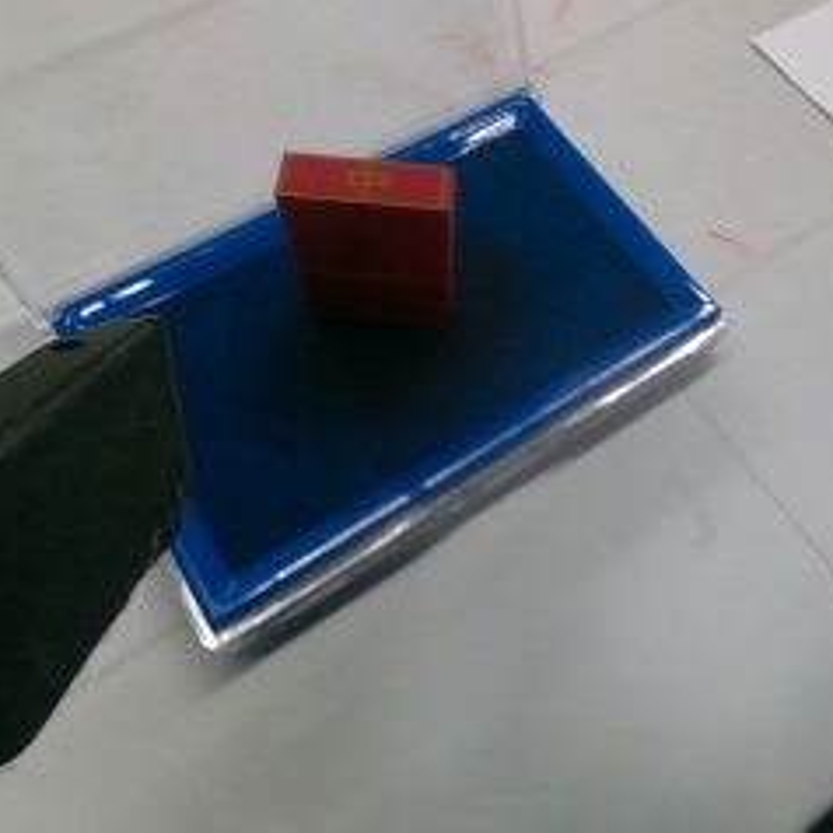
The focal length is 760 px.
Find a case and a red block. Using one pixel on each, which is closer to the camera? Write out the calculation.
Case: pixel (96, 113), depth ≈ 21.3 cm
Red block: pixel (365, 208), depth ≈ 13.8 cm
Comparison: 13.8 < 21.3
Closer: red block
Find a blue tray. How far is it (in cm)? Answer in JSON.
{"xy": [362, 425], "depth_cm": 16.6}
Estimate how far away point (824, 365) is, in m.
0.196
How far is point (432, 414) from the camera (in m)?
0.168
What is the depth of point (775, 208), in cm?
21.6
